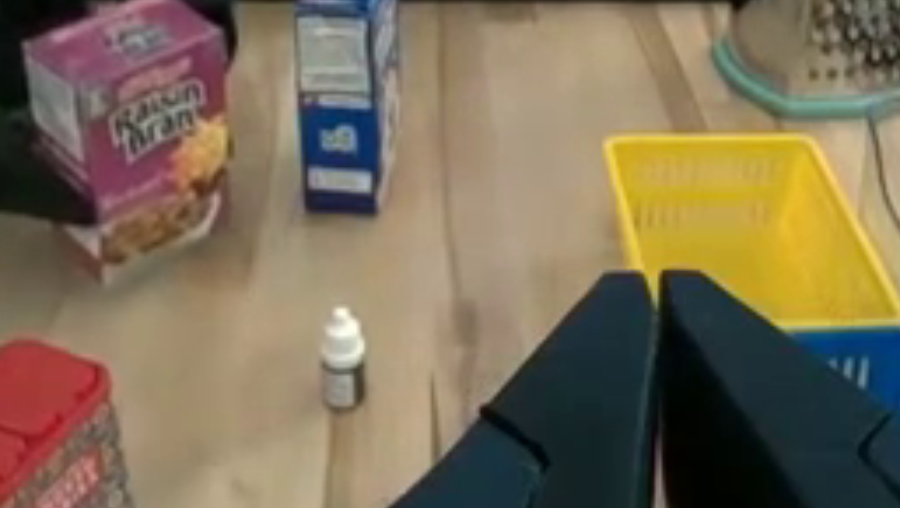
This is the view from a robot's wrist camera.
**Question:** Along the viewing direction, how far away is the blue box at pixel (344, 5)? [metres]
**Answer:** 0.565 m

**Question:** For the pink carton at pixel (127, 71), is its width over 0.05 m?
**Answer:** Yes

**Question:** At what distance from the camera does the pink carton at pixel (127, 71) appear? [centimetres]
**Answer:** 49.5 cm

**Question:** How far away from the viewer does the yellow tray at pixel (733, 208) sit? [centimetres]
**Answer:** 60.5 cm

